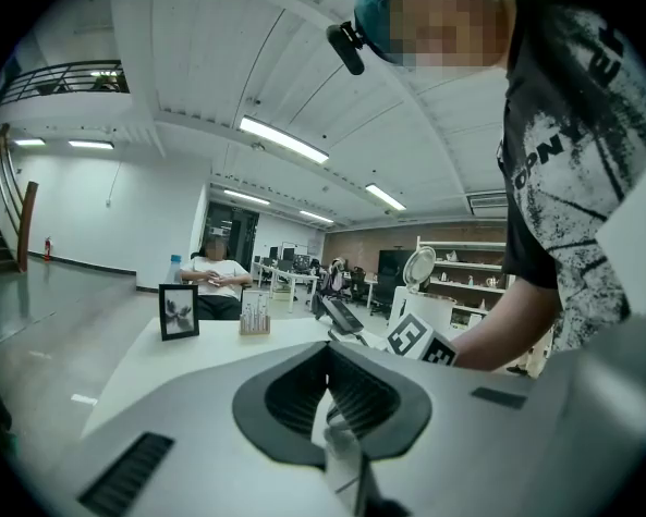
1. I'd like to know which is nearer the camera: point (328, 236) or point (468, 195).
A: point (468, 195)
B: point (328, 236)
A
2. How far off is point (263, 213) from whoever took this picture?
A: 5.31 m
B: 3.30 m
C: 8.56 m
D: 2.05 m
A
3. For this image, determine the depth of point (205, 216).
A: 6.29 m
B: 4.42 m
B
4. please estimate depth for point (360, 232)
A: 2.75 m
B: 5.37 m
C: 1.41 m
B
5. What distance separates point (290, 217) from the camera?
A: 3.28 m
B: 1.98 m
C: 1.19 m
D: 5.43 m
D
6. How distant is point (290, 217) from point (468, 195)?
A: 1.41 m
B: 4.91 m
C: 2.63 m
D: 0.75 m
B
